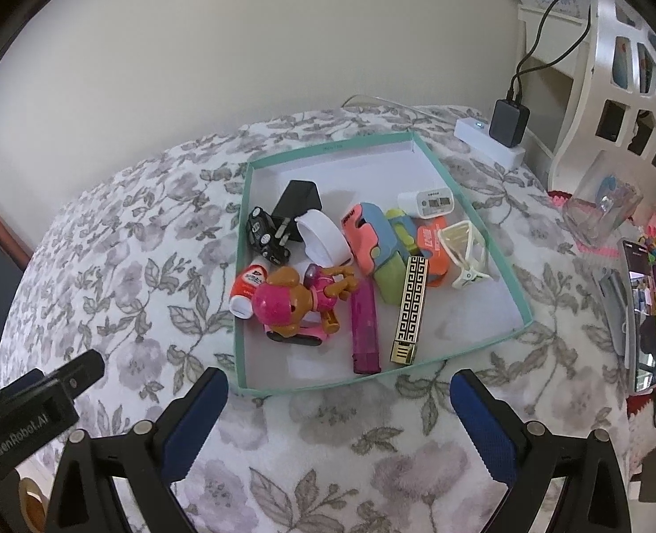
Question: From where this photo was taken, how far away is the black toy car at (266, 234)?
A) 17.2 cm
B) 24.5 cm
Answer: B) 24.5 cm

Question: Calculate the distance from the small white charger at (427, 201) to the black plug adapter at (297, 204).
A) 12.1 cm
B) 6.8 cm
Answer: A) 12.1 cm

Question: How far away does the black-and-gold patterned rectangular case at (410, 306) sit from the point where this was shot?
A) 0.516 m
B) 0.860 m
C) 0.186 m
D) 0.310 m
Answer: C) 0.186 m

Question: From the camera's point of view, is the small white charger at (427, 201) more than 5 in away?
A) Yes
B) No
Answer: A) Yes

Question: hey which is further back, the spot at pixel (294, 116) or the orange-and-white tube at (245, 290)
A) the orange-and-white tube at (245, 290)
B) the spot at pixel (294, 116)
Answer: B) the spot at pixel (294, 116)

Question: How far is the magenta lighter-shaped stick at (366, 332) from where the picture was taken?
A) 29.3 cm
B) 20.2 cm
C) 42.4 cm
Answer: B) 20.2 cm

